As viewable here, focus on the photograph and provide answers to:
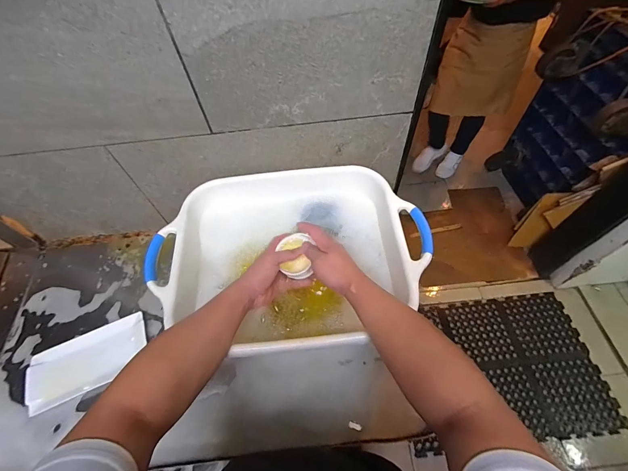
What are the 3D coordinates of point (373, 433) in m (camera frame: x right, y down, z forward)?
(0.109, 0.367, 0.567)

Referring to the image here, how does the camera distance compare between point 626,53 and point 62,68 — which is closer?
point 62,68

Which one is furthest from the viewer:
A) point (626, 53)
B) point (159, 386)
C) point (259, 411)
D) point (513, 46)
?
point (513, 46)

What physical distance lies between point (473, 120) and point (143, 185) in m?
1.819

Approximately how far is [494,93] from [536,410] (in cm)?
151.4

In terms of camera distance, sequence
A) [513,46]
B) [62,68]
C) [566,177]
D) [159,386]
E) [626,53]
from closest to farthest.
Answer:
[159,386]
[62,68]
[626,53]
[513,46]
[566,177]

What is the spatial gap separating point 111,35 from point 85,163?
11.14 inches

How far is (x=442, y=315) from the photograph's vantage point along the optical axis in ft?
5.068

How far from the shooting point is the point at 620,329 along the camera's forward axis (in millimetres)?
1466

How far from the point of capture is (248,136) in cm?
59.4

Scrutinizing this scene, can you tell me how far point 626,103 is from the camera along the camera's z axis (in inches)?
45.11

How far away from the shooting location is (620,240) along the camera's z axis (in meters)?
1.225

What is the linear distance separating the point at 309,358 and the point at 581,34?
5.830 ft

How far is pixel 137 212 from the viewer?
763 millimetres

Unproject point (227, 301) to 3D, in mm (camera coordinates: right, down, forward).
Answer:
(-139, 107, 494)

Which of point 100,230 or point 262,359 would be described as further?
point 100,230

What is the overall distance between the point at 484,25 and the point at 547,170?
0.844 m

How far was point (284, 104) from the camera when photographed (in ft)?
1.768

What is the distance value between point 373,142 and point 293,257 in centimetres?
29.1

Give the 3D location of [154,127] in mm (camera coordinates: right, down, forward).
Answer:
(-289, -195, 555)

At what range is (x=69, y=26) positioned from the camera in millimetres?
415

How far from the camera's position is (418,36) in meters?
0.467

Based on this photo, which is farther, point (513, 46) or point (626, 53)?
point (513, 46)
